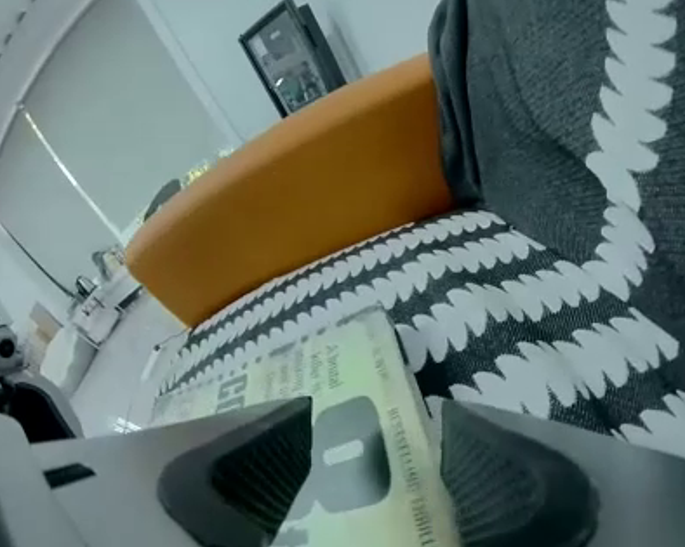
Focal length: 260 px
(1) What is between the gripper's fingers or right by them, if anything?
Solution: A pale greenish book with printing on its cover is right at the gripper's fingers.
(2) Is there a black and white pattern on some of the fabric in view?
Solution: Yes, there is.
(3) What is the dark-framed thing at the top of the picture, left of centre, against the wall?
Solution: A dark box-like object with a glassy front
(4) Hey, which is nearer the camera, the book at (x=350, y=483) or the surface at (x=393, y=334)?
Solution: The book at (x=350, y=483)
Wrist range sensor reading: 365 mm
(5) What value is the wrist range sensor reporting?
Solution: The wrist range sensor is reporting 365 mm.
